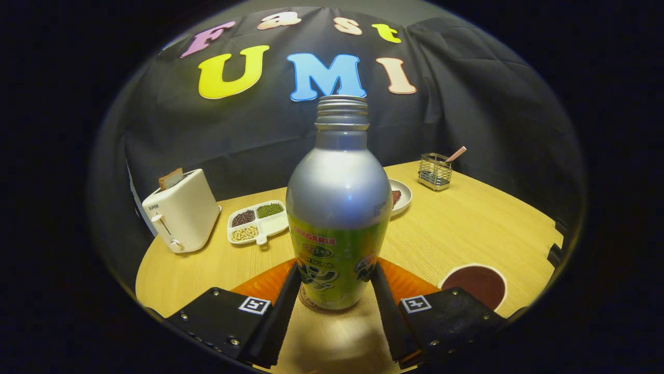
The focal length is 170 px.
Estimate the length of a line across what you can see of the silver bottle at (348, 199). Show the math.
Physical size ≈ 5.7 cm
Endpoints: (286, 210), (390, 193)
Size in the image = √((390 − 286)² + (210 − 193)²) = 105 px
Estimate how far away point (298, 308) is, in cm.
16.4
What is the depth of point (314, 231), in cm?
8.3
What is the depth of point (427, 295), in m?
0.07
